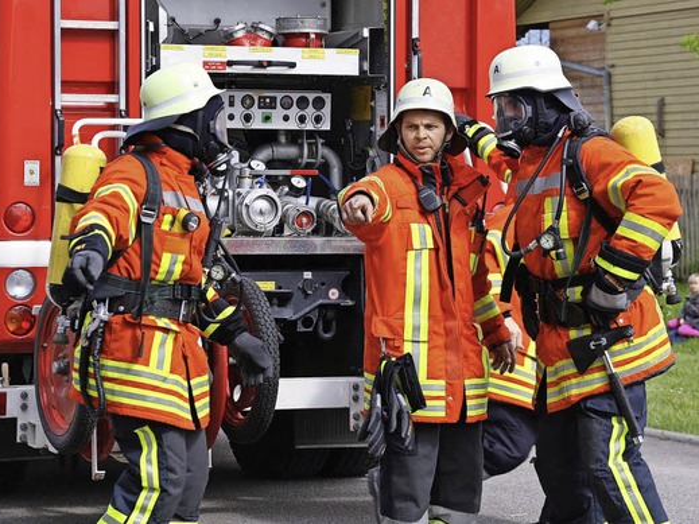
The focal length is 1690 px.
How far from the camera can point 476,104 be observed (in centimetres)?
811

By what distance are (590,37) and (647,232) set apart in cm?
2283

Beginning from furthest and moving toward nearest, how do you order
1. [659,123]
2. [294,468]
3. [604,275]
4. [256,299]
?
[659,123] → [294,468] → [256,299] → [604,275]

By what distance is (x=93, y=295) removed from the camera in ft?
18.7

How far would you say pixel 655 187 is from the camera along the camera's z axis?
570 centimetres

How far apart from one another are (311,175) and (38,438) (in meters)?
2.11

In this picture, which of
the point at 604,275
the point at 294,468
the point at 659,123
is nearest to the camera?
the point at 604,275

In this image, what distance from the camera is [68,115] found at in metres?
7.44

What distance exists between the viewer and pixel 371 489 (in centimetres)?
654

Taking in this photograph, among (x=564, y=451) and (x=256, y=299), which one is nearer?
(x=564, y=451)

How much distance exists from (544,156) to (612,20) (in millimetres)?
21642

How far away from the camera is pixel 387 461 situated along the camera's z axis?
19.8 feet

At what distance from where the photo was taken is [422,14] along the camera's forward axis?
8.04 m

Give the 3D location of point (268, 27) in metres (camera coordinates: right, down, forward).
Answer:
(-0.40, -1.16, 8.36)

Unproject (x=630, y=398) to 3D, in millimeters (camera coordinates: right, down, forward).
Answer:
(985, 476, 5922)

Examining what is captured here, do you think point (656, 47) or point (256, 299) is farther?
point (656, 47)

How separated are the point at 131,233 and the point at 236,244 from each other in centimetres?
196

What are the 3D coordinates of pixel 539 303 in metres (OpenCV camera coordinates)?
(0.69, 0.15, 6.13)

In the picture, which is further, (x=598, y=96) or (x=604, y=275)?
(x=598, y=96)

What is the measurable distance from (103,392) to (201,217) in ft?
2.36

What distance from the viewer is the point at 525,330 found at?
651 centimetres

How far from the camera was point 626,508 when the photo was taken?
5.77m

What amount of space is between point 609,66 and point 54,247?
21.6 m
